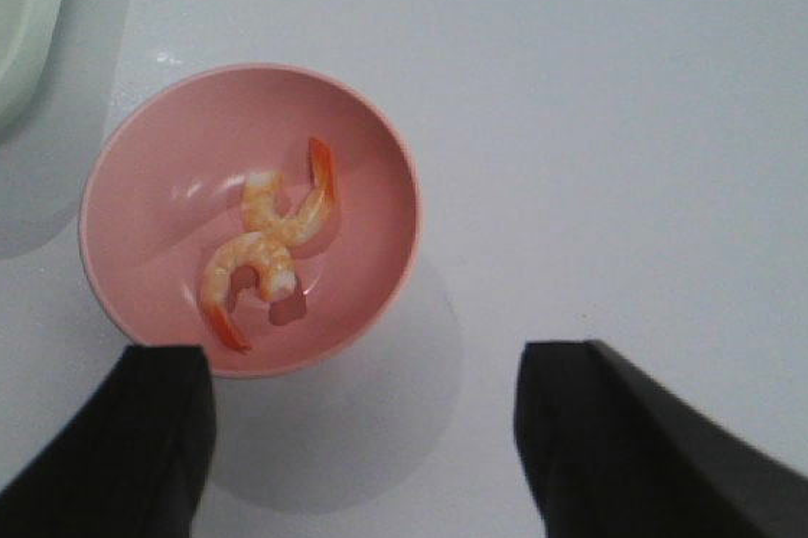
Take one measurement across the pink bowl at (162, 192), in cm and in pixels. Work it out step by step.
Real span ≈ 13.2 cm
Edges: (100, 157), (404, 279)
Span in pixels = √((404 - 100)² + (279 - 157)²) = 328 px
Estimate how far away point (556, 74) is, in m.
0.381
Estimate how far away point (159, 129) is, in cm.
30.7
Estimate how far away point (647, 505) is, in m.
0.079
